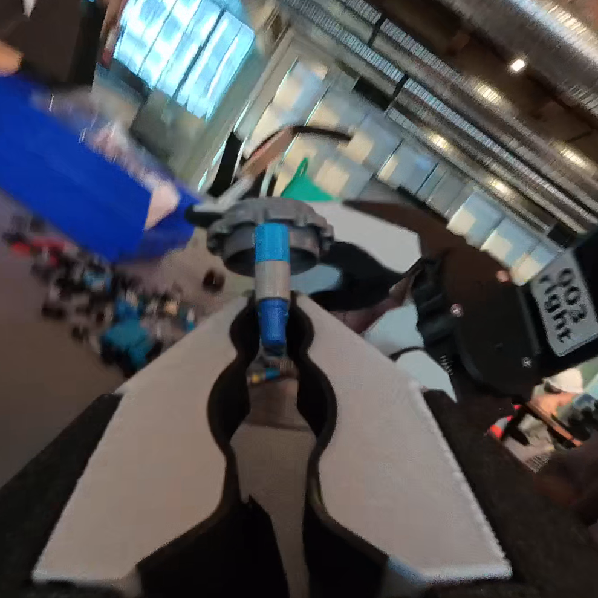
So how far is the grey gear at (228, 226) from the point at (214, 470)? Roughly 81 mm.
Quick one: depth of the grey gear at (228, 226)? Roughly 140 mm.
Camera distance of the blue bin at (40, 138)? Roughly 535 mm.
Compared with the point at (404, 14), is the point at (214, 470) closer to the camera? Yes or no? Yes.
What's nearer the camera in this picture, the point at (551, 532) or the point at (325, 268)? The point at (551, 532).
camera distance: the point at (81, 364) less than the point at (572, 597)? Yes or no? No.
